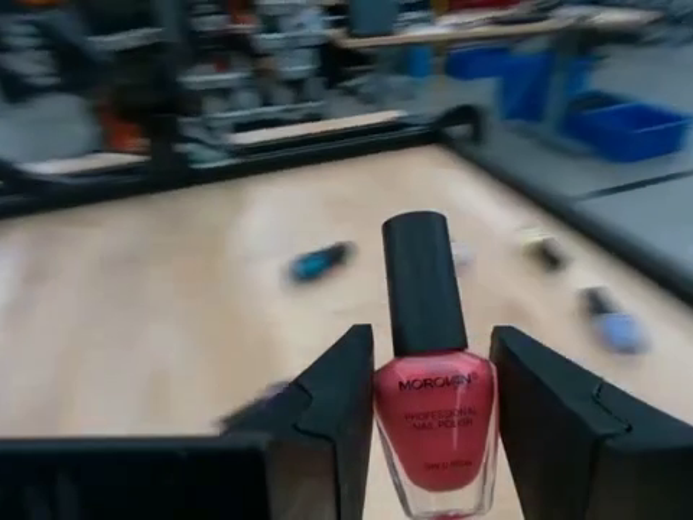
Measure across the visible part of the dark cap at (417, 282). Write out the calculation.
Actual size: about 1.4 cm
Endpoints: (389, 286), (455, 279)
Size in the image = sqrt((455 - 389)^2 + (286 - 279)^2) = 66 px
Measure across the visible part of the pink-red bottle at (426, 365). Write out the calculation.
Actual size: about 2.0 cm
Endpoints: (387, 365), (491, 365)
Size in the image = 491 - 387 = 104 px
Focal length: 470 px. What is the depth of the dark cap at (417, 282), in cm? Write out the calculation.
Depth = focal length * actual size / size in the image = 470 * 1.4 / 66 = 10.0 cm
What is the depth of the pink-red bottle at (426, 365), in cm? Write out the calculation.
Depth = focal length * actual size / size in the image = 470 * 2.0 / 104 = 9.0 cm
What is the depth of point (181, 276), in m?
0.417
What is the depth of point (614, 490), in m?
0.057
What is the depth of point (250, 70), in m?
2.038
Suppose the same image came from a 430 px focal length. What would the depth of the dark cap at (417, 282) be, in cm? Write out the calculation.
Depth = focal length * actual size / size in the image = 430 * 1.4 / 66 = 9.1 cm
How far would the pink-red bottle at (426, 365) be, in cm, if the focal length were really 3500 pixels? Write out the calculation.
Depth = focal length * actual size / size in the image = 3500 * 2.0 / 104 = 67.3 cm
